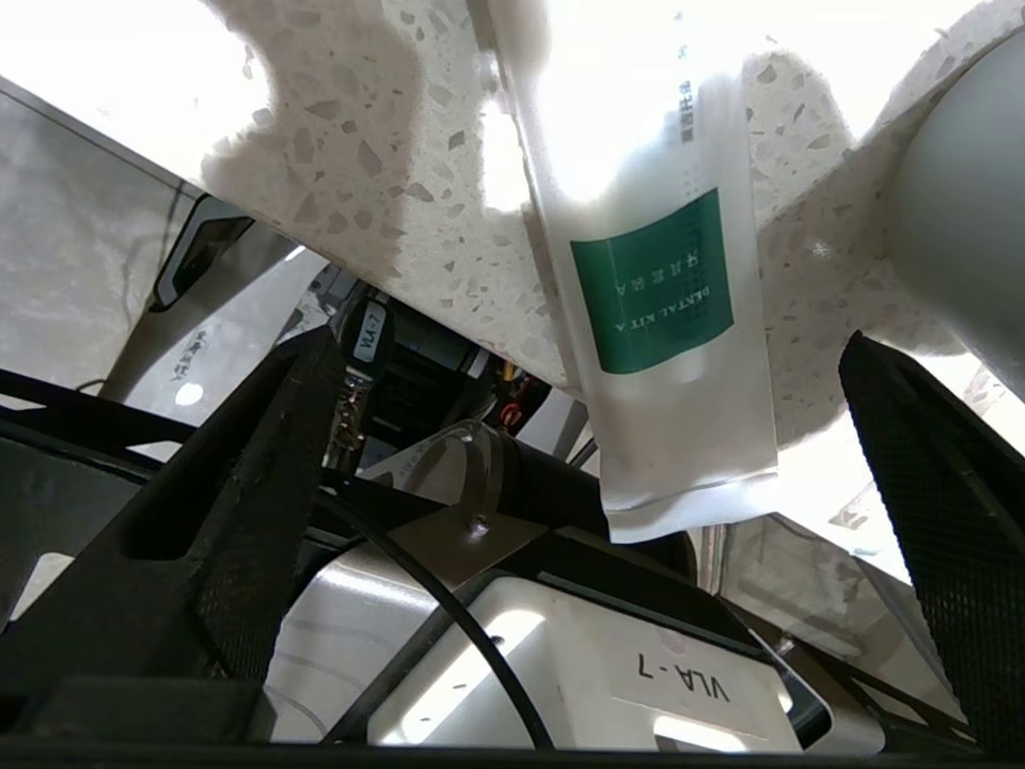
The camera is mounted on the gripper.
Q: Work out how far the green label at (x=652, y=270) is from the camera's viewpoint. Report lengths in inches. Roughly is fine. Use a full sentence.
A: From the viewpoint of this photo, the green label at (x=652, y=270) is 5 inches away.
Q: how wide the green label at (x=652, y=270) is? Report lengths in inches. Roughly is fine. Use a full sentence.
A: A grasp on the green label at (x=652, y=270) requires a jaw opening of about 1 inch.
